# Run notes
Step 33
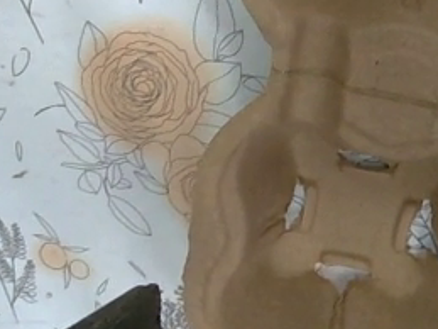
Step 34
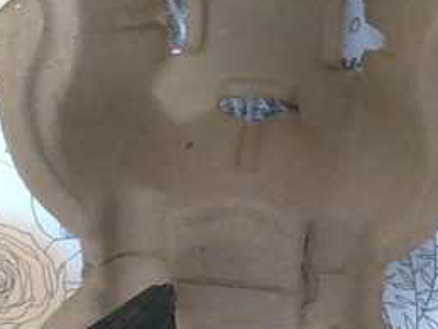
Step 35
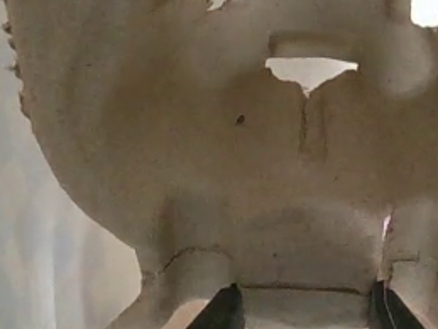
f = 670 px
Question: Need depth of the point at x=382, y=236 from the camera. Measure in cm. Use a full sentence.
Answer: Seen from the camera, the point at x=382, y=236 lies at a depth of 13.4 cm.

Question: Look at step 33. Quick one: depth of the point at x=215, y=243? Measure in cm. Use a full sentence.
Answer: The z-distance from the camera to the point at x=215, y=243 is 20.5 cm.

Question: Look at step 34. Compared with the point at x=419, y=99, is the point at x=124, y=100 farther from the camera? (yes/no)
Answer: yes

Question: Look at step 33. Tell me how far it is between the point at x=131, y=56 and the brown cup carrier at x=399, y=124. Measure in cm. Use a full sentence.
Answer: The point at x=131, y=56 and the brown cup carrier at x=399, y=124 sit about 9.9 cm from each other.

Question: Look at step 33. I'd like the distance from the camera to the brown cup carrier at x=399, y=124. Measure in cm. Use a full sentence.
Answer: The depth at the brown cup carrier at x=399, y=124 is 18.3 cm.

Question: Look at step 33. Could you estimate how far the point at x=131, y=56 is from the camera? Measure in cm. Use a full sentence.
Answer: The depth at the point at x=131, y=56 is 23.7 cm.

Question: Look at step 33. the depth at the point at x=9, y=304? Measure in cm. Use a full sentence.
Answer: The camera is separated from the point at x=9, y=304 by 27.9 cm.

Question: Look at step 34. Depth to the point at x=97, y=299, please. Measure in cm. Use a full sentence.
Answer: Along the camera's viewing axis, the point at x=97, y=299 is 15.8 cm out.

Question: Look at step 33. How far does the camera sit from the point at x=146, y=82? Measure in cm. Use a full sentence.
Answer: From where the picture was taken, the point at x=146, y=82 is about 23.9 cm away.

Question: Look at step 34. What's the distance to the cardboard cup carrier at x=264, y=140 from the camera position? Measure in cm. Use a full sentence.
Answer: Relative to the camera, the cardboard cup carrier at x=264, y=140 sits at a depth of 17.2 cm.

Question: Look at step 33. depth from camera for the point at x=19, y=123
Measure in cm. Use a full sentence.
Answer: The estimated depth of the point at x=19, y=123 from the camera is 25.2 cm.

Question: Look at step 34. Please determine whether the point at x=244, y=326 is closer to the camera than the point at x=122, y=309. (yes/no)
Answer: no

